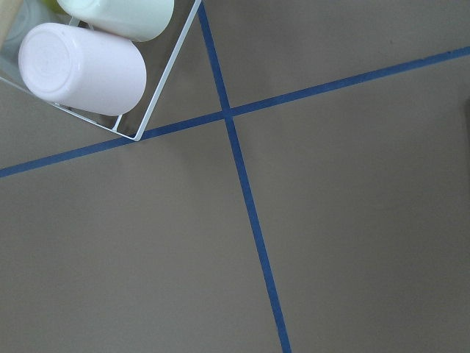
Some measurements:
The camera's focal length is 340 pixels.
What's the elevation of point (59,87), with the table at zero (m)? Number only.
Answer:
0.16
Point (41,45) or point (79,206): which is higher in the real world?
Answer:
point (41,45)
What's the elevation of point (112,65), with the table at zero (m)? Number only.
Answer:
0.13
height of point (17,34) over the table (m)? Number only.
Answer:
0.15
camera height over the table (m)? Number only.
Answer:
0.40
